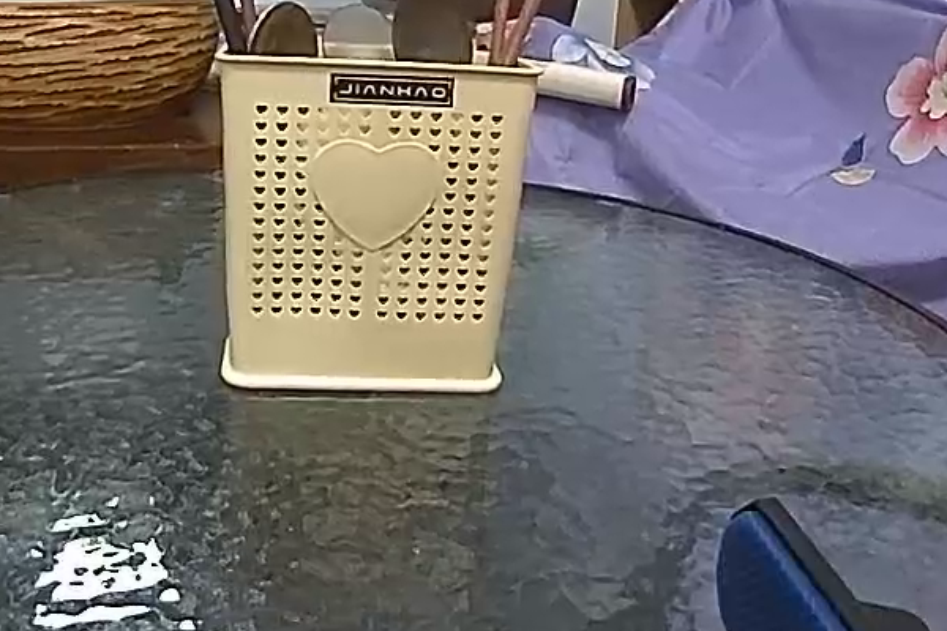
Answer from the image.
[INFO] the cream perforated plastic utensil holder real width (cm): 13.1
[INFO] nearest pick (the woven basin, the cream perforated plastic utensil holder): cream perforated plastic utensil holder
